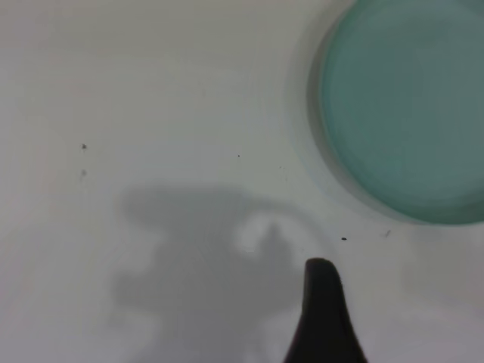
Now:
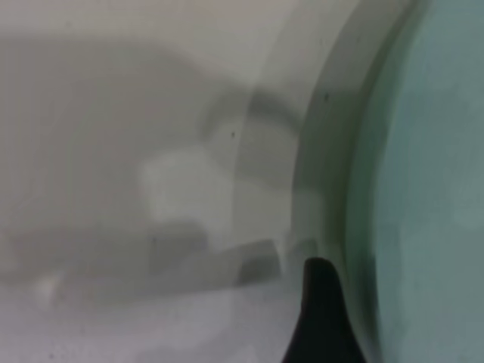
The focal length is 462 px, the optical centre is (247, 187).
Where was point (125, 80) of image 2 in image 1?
[244, 75]
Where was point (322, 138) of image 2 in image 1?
[318, 87]
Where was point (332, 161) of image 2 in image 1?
[324, 95]
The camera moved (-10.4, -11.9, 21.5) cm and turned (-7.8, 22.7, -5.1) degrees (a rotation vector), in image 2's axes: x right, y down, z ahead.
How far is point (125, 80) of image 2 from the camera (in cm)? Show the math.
Same point in image 1: (244, 75)
Lens distortion: small
Corrected for the turn = (244, 75) rotated by (7.8, -22.7, 5.1) degrees = (60, -16)
Shift in y = -16 - 80 = -96 px
Pixels from centre = -16 - 187 = -203 px
Depth = (focal length × move down - pixels from centre × move ahead) / shift = (462 × (-11.9) - (-203) × 21.5) / (-96) = (-5497.8 - (-4364.5)) / (-96) = -1133.3 / (-96) = 11.8 cm
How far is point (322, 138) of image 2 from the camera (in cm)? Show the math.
Same point in image 1: (318, 87)
Lens distortion: small
Corrected for the turn = (318, 87) rotated by (7.8, -22.7, 5.1) degrees = (143, 15)
Shift in x = 143 - 322 = -179 px
Pixels from centre = 143 - 247 = -104 px
Depth = (focal length × move right - pixels from centre × move ahead) / shift = (462 × (-10.4) - (-104) × 21.5) / (-179) = (-4804.8 - (-2236)) / (-179) = -2568.8 / (-179) = 14.4 cm
